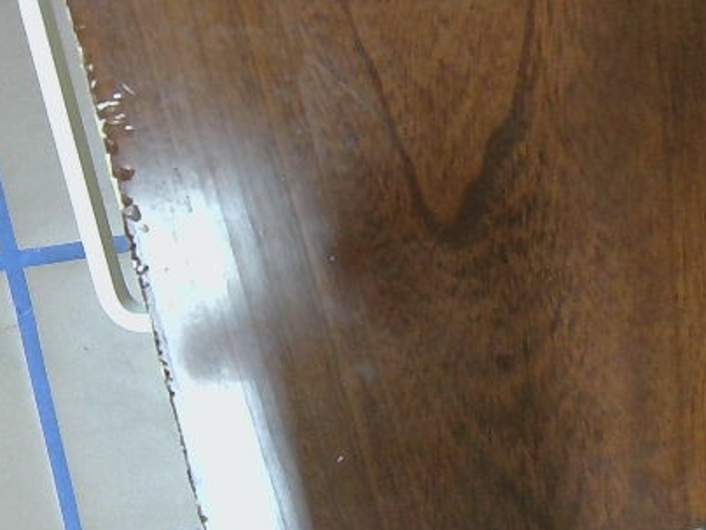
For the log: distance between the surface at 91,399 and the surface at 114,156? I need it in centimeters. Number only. 29.4
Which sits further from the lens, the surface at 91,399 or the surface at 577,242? surface at 91,399
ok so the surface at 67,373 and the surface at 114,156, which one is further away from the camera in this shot surface at 67,373
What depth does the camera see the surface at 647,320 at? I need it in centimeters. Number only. 24.9
